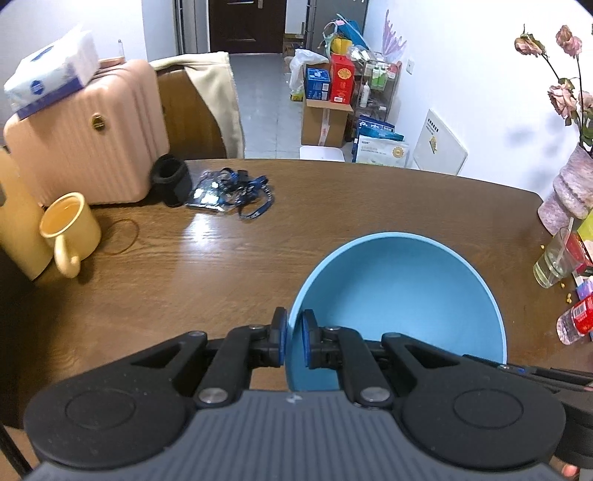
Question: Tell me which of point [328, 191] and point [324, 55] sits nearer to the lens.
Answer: That would be point [328, 191].

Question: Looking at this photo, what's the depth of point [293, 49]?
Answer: Around 3.290m.

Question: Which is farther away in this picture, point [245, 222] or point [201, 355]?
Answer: Point [245, 222] is the farther one.

